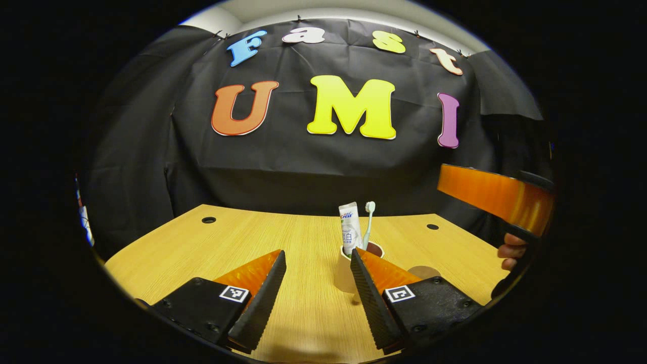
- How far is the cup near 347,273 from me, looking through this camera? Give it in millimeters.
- 213 millimeters
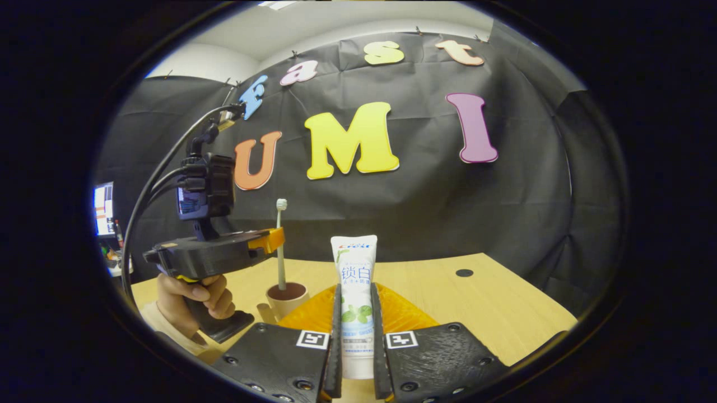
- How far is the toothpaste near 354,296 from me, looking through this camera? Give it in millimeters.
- 114 millimeters
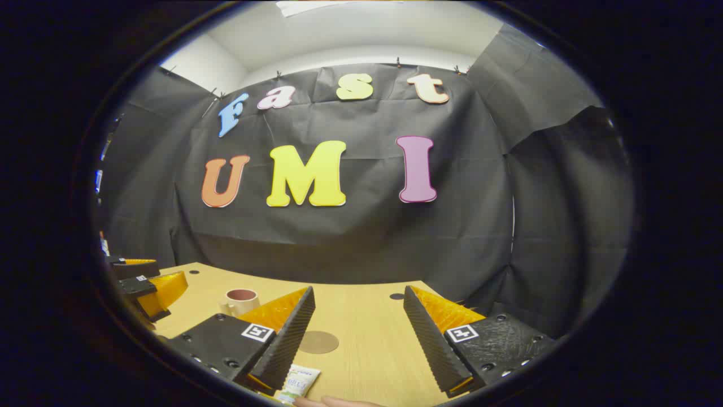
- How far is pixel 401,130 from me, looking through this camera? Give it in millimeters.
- 750 millimeters
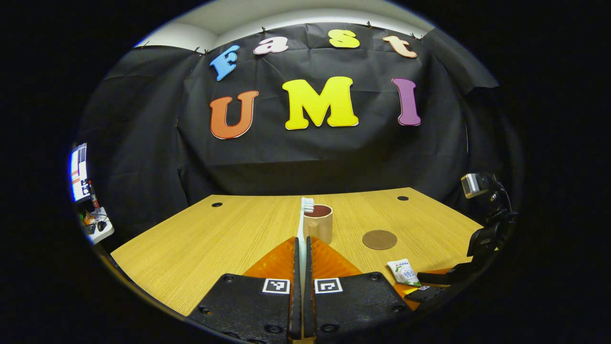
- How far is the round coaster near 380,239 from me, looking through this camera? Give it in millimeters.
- 313 millimeters
